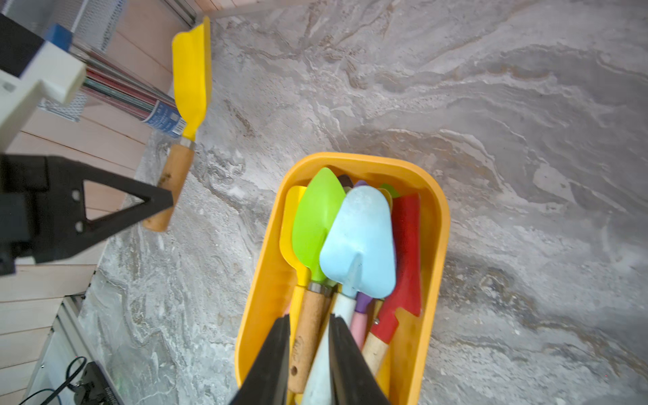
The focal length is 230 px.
### If the image were rotated by 180 degrees, would the red shovel @ 403,298 lie to the left or right of the yellow shovel @ 192,44?
1. left 2. right
1.

### If you were moving the yellow shovel @ 192,44 instead, would you move it left or right, as the camera sees it, to put it dead centre?
1. right 2. left
1.

### If the arm jogs its gripper a bit to the left in the camera image, does that move it away from or toward the light blue shovel @ 356,255?
1. toward 2. away from
2.

